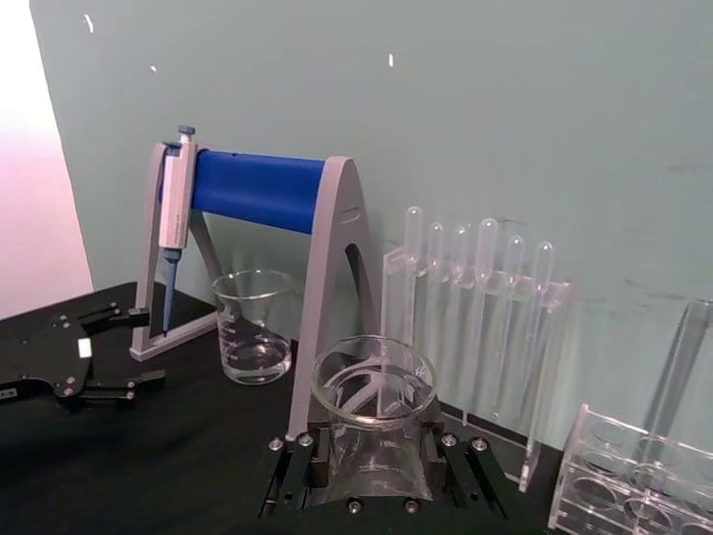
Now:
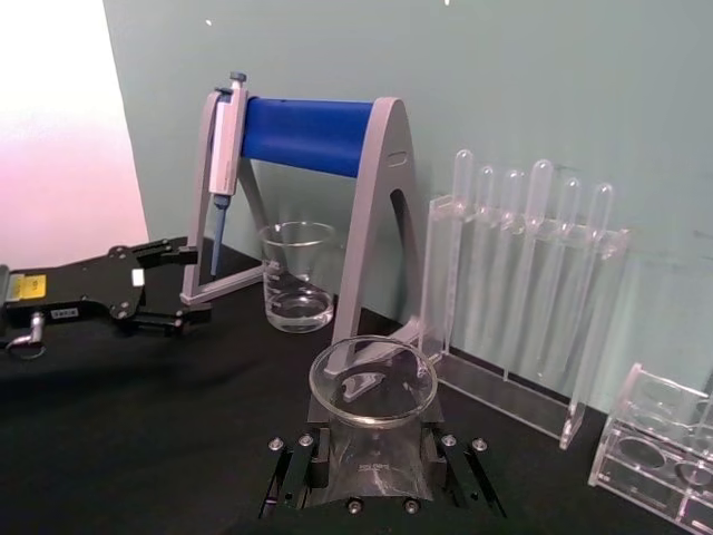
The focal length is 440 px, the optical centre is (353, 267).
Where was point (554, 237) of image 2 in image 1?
[502, 290]
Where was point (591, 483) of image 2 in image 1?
[550, 526]
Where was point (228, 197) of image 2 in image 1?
[179, 251]
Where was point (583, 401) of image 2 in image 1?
[539, 440]
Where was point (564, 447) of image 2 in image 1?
[523, 490]
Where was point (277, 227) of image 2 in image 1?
[231, 276]
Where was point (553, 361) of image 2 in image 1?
[507, 406]
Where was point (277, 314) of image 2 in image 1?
[234, 367]
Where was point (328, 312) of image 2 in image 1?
[286, 360]
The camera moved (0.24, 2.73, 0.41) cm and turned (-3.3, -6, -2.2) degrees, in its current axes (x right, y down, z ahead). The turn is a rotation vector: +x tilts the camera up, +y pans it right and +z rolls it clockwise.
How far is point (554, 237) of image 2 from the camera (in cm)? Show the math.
Match in image 1: (502, 290)
Lens distortion: small
Without the rotation = (502, 290) rotated by (3.3, 6, 2.2) degrees = (555, 272)
Disparity in y = 272 − 237 = 35 px
Pixels from centre = 272 − 267 = 5 px
Depth = (focal length × move down − pixels from centre × move ahead) ÷ disparity = (440 × 2.73 − 5 × 0.41) ÷ 35 = (1201.2 − 2.05) ÷ 35 = 1199.15 ÷ 35 = 34.3 cm
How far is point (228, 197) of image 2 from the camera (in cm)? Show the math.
Match in image 1: (179, 251)
Lens distortion: small
Without the rotation = (179, 251) rotated by (3.3, 6, 2.2) degrees = (231, 221)
Disparity in y = 221 − 197 = 24 px
Pixels from centre = 221 − 267 = -46 px
Depth = (focal length × move down − pixels from centre × move ahead) ÷ disparity = (440 × 2.73 − (-46) × 0.41) ÷ 24 = (1201.2 − (-18.86)) ÷ 24 = 1220.06 ÷ 24 = 50.8 cm
